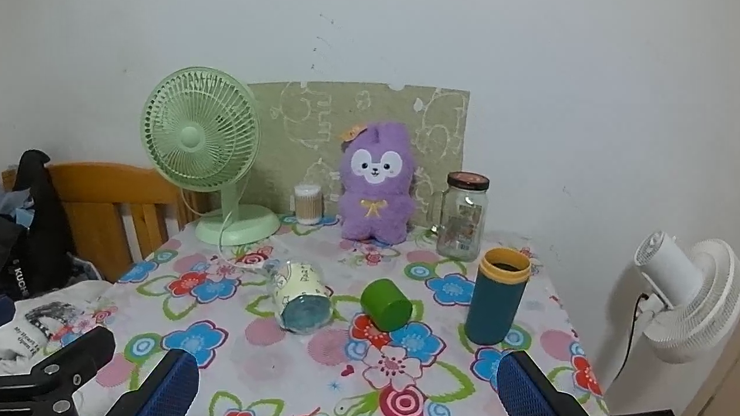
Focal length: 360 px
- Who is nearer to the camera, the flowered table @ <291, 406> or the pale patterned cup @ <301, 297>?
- The flowered table
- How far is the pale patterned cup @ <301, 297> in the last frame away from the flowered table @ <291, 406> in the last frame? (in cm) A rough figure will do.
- 13 centimetres
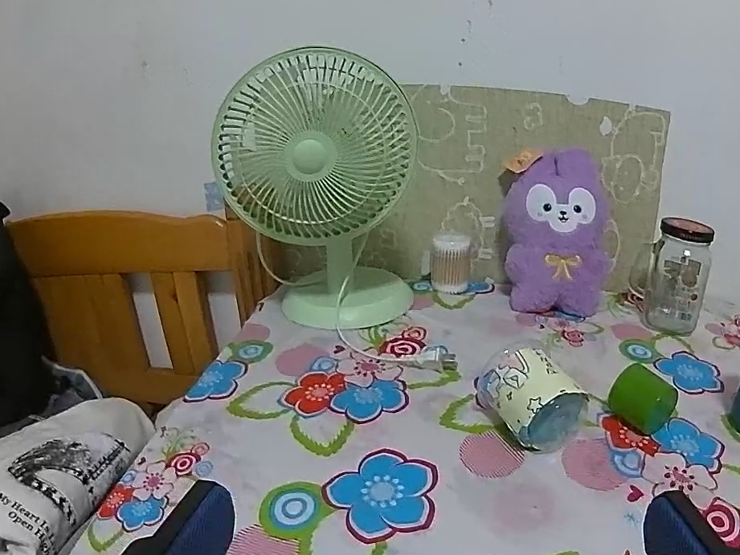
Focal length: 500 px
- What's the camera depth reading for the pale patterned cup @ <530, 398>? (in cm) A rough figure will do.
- 38 centimetres
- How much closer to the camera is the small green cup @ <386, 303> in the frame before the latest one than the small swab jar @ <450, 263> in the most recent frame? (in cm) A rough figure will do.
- 26 centimetres
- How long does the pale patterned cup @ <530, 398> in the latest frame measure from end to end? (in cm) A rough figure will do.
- 9 centimetres
